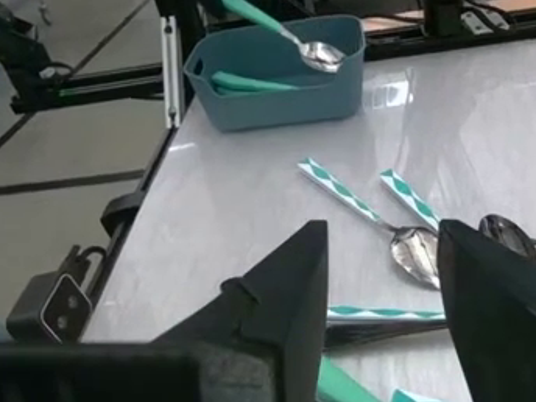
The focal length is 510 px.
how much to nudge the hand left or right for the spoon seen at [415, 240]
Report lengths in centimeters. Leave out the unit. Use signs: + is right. +5.2
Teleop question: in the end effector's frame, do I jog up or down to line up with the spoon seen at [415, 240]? down
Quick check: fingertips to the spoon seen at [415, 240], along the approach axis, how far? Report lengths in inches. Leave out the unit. 9.6
